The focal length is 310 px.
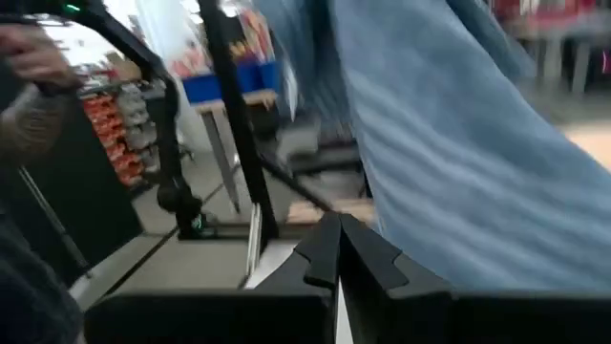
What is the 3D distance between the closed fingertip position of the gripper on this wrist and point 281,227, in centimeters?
67.8

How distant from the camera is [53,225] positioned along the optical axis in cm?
188.4

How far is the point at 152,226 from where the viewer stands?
8.403 ft

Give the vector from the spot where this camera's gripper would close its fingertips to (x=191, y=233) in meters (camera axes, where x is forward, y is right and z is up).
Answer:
(0.713, -0.318, -0.141)

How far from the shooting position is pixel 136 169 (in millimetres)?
3071

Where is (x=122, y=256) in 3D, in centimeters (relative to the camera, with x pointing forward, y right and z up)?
(222.5, -133.5, -59.9)

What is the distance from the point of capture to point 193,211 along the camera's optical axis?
2.644 ft

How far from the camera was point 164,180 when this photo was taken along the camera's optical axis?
2.473 ft

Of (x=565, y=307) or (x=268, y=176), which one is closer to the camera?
(x=565, y=307)

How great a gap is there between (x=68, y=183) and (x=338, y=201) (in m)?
1.984

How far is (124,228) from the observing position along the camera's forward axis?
7.740 feet

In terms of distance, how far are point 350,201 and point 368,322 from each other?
80.0 cm

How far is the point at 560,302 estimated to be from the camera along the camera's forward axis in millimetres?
35

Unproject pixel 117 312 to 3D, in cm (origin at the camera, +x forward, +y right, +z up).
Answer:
(3.5, -2.2, -1.6)

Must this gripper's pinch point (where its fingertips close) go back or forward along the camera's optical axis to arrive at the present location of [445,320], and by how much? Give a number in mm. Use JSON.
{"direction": "back", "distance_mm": 70}

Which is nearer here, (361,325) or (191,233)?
(361,325)

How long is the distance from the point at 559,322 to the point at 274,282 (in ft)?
0.144

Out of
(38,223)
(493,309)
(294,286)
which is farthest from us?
(38,223)

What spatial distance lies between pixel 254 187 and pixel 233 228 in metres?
0.175

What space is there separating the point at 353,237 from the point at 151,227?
110.92 inches

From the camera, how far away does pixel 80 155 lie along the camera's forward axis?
82.33 inches

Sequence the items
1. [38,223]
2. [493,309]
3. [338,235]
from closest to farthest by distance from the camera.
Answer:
[493,309] → [338,235] → [38,223]

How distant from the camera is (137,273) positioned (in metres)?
2.028

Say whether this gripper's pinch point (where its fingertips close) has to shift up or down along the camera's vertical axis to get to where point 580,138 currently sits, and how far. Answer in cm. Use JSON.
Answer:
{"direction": "up", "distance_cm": 12.2}

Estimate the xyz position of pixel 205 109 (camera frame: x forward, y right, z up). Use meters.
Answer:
(2.034, -0.666, 0.422)

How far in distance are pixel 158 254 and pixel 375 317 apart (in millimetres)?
2452

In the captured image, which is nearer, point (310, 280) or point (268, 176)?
point (310, 280)
